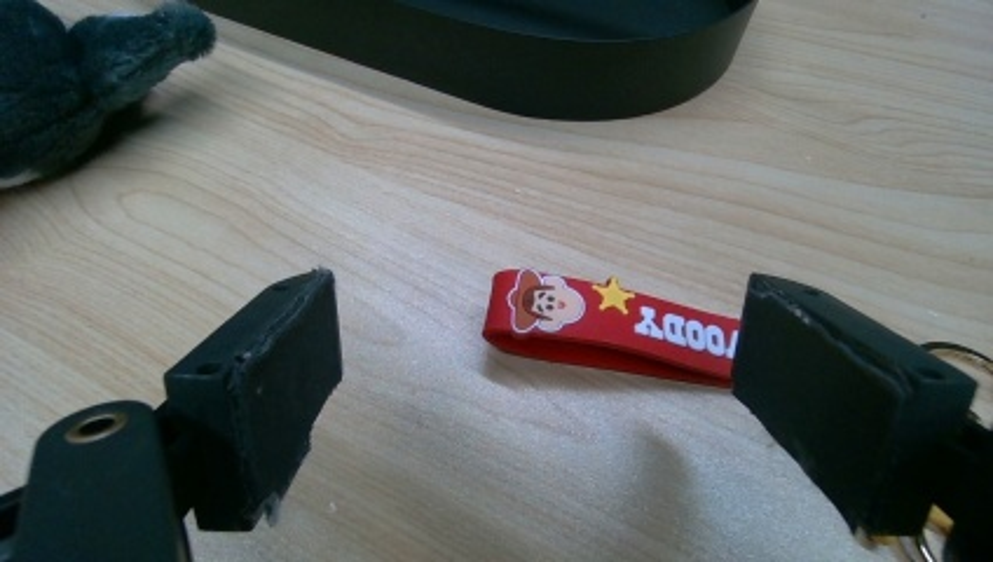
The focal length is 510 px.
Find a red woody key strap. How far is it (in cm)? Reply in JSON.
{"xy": [560, 319], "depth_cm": 11.5}
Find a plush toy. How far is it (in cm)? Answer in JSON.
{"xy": [80, 71], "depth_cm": 14.5}
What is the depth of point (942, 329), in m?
0.134
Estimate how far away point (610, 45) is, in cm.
15.7
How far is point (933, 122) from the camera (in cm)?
18.5
